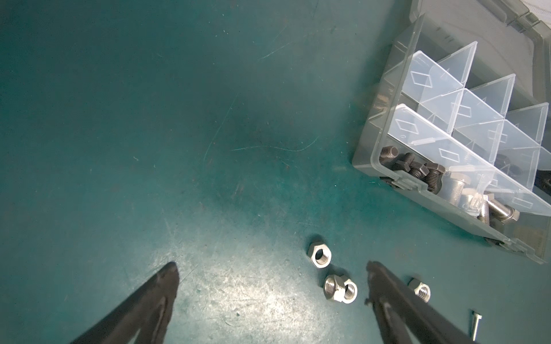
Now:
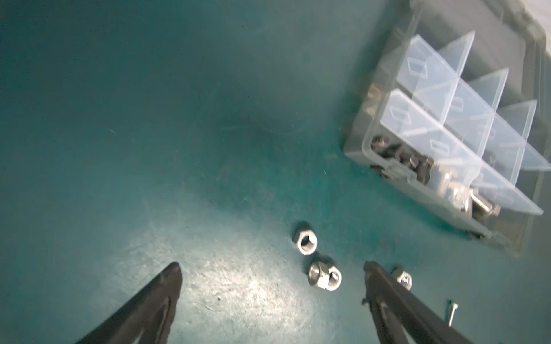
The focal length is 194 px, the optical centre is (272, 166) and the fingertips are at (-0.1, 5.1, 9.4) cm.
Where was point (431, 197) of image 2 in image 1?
[444, 205]
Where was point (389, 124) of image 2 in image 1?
[396, 135]
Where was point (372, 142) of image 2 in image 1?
[381, 155]
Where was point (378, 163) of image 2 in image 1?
[387, 174]
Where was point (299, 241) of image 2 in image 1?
[313, 255]
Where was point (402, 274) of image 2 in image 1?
[419, 285]
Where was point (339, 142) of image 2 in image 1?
[347, 155]
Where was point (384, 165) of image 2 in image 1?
[394, 176]
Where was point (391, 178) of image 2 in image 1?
[401, 188]
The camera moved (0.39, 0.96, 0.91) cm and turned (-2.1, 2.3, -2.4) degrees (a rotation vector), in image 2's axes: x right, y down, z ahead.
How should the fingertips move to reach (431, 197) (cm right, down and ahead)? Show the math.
Match in image 1: (444, 205)
Lens distortion: small
With the camera's turn undone = (444, 205) rotated by (2.1, -2.3, 2.4) degrees = (428, 203)
Shift in y = 203 - 197 = 6 px, too small to triangulate
Depth ≈ 22.5 cm
Right of the camera ≈ 18.6 cm
Down from the camera ≈ 3.4 cm
Offset = (right, down, depth) - fingertips = (18.6, 3.4, 22.5) - (-0.1, 5.1, 9.4) = (18.7, -1.7, 13.1) cm
Between the fingers? no
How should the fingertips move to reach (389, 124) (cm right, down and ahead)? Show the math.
Match in image 1: (396, 135)
Lens distortion: small
With the camera's turn undone = (396, 135) rotated by (2.1, -2.3, 2.4) degrees = (387, 133)
Shift in y = 133 - 124 = 9 px, too small to triangulate
Depth ≈ 24.8 cm
Right of the camera ≈ 15.0 cm
Down from the camera ≈ -5.0 cm
Offset = (right, down, depth) - fingertips = (15.0, -5.0, 24.8) - (-0.1, 5.1, 9.4) = (15.1, -10.1, 15.4) cm
Between the fingers? no
